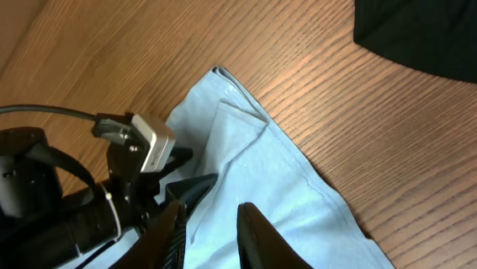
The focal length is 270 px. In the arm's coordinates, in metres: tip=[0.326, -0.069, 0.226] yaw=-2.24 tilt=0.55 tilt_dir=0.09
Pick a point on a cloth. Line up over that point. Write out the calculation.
Cloth: pixel (417, 0)
Spot straight below the gripper: (292, 139)
Gap right in the image ≈ 0.114 m
Gap up in the image ≈ 0.137 m
Image right, in the arm's axes = (cos(yaw), sin(yaw)) = (cos(-2.24), sin(-2.24)) = (-0.620, -0.784)
Image up, in the arm's axes = (-sin(yaw), cos(yaw)) = (0.784, -0.620)
Move = gap right * image right + gap up * image up = 0.114 * (-0.620, -0.784) + 0.137 * (0.784, -0.620) = (0.037, -0.174) m
Target = tip + move = (0.326, -0.069) + (0.037, -0.174) = (0.363, -0.243) m
Length of the move = sqrt(0.037^2 + (-0.174)^2) = 0.178 m
Lined up already (within 0.02 m)? 0.178 >= 0.02, so no
